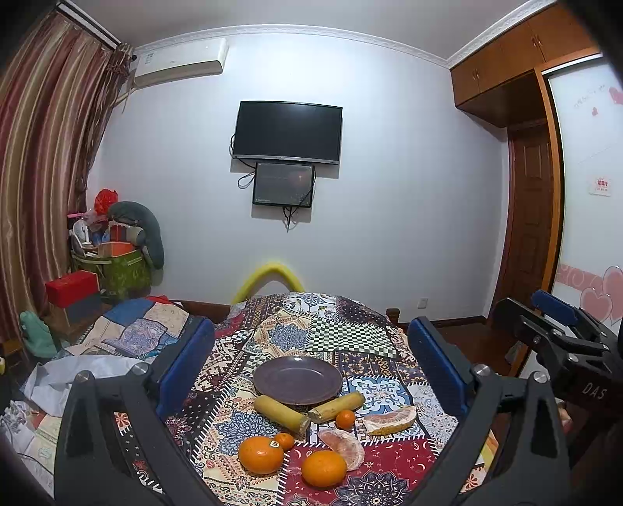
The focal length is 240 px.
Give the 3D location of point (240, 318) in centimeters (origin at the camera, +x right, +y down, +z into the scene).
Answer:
(-25.6, 24.1, 80.8)

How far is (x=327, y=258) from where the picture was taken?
5.625 ft

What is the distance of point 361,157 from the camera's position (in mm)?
1603

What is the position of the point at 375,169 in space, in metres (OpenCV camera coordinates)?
(0.456, -0.589, 1.627)

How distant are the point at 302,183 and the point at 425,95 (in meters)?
1.35

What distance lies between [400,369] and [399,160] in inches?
60.41

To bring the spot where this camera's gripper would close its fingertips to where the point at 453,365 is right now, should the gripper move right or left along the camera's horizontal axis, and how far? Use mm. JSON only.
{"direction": "right", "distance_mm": 56}

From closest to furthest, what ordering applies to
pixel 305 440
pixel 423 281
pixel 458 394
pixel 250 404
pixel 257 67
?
pixel 458 394 → pixel 305 440 → pixel 250 404 → pixel 257 67 → pixel 423 281

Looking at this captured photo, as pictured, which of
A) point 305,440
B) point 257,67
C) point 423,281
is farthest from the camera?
point 423,281

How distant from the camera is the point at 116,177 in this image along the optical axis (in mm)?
1420

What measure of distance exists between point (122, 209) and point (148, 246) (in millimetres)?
359

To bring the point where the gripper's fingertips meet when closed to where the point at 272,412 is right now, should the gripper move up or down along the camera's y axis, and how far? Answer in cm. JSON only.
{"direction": "down", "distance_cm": 24.1}

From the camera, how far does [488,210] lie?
177.2cm

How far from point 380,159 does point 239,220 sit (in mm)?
1102

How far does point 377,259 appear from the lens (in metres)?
1.75

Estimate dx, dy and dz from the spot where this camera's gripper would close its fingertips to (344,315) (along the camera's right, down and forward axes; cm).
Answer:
(11.4, 19.8, 70.5)

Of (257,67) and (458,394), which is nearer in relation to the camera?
(458,394)

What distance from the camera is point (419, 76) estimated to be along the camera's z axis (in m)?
1.50

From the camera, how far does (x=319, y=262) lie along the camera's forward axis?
1.71 metres

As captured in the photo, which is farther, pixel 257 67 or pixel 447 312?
pixel 447 312

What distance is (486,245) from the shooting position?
183.6cm

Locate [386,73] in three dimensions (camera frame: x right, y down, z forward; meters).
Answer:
(0.607, -1.445, 1.487)

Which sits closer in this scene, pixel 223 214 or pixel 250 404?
pixel 250 404

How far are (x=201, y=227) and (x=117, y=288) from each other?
75.4 cm

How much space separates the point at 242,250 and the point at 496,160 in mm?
2444

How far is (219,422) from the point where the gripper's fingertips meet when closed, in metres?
0.35

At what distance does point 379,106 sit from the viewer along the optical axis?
1.54 metres
